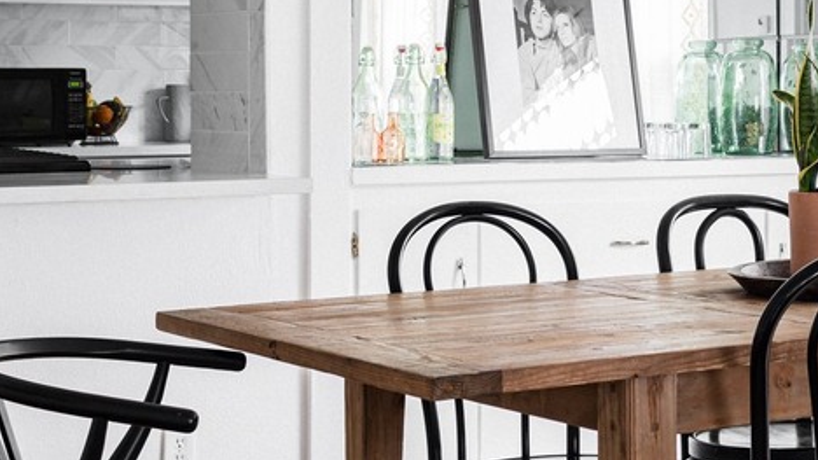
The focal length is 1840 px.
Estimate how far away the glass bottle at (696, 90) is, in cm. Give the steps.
Edges: (704, 40), (703, 154)
Real size ≈ 34.8 cm
Size in the image = √((704 − 703)² + (154 − 40)²) = 114 px
Distance from the camera = focal length × real size ÷ size in the image = 1840 × 34.8 ÷ 114 = 561.7 cm
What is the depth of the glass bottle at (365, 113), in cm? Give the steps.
Edges: (365, 46), (365, 165)
Real size ≈ 33.4 cm
Size in the image = 165 − 46 = 119 px
Distance from the camera = focal length × real size ÷ size in the image = 1840 × 33.4 ÷ 119 = 516.4 cm
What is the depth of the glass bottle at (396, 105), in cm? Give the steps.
Edges: (399, 46), (397, 164)
Real size ≈ 32.6 cm
Size in the image = √((399 − 397)² + (164 − 46)²) = 118 px
Distance from the camera = focal length × real size ÷ size in the image = 1840 × 32.6 ÷ 118 = 508.3 cm
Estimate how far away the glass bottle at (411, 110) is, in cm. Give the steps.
Edges: (410, 44), (410, 162)
Real size ≈ 32.3 cm
Size in the image = 162 − 44 = 118 px
Distance from the camera = focal length × real size ÷ size in the image = 1840 × 32.3 ÷ 118 = 503.7 cm
